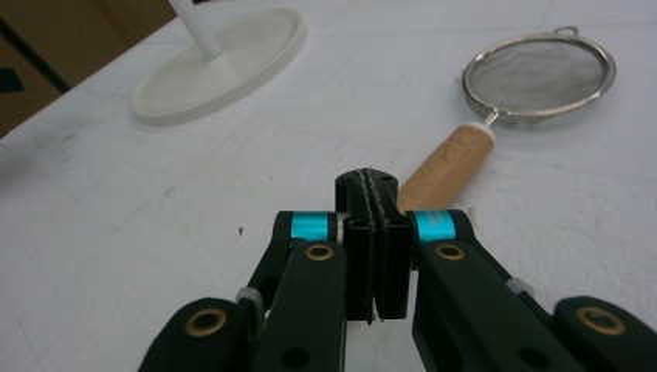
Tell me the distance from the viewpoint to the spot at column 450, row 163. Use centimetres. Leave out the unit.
14.7
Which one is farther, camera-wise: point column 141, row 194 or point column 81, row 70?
point column 81, row 70
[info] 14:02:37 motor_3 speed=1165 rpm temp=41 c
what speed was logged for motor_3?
1165 rpm
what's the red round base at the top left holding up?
the round base is white, not red, and it holds up a white pole.
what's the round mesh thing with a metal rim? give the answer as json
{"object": "strainer"}
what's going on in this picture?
a black robot gripper with blue bits is closed in front of a wooden-handled strainer on a white surface, with a round white stand behind.
